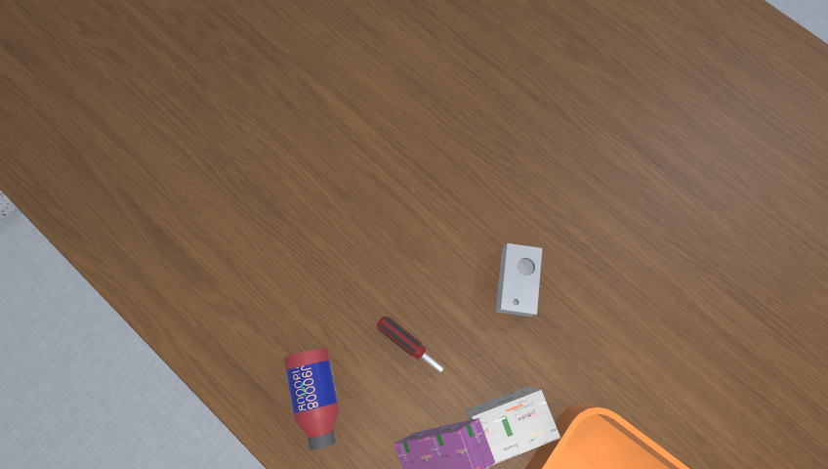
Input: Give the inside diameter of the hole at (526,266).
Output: ~0.022 metres
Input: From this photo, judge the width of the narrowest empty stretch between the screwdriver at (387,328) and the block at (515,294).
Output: ~0.097 metres
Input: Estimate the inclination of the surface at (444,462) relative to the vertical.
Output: ~44°
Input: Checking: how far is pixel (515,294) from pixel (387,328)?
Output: ~0.163 metres
